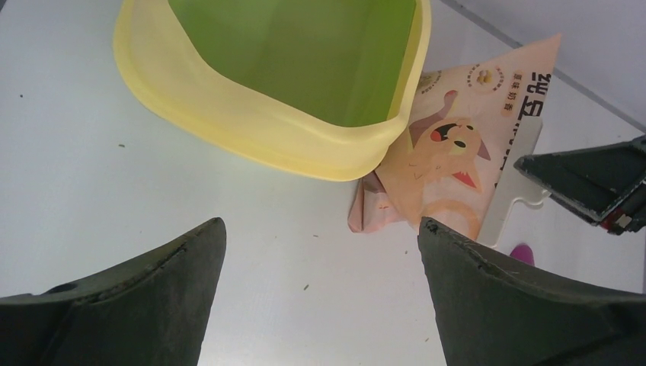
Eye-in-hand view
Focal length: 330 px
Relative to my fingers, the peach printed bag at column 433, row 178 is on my right.
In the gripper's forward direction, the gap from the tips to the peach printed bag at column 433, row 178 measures 149 millimeters.
